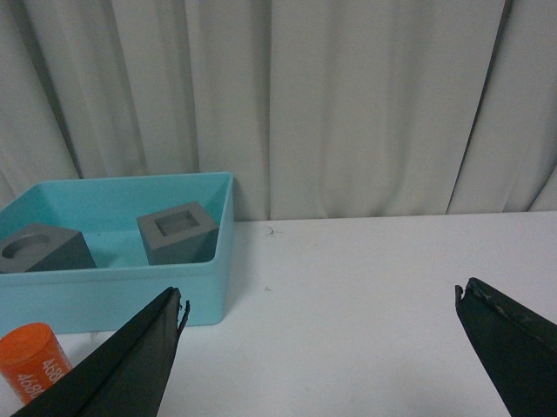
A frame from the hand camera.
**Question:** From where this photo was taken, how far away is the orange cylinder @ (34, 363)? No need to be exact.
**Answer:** 12 in.

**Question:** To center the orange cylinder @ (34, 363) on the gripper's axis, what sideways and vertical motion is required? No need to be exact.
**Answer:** Left by 9 in; down by 8 in.

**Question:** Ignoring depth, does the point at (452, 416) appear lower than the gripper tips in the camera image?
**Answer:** Yes.

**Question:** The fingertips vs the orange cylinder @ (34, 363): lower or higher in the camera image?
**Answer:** Higher.

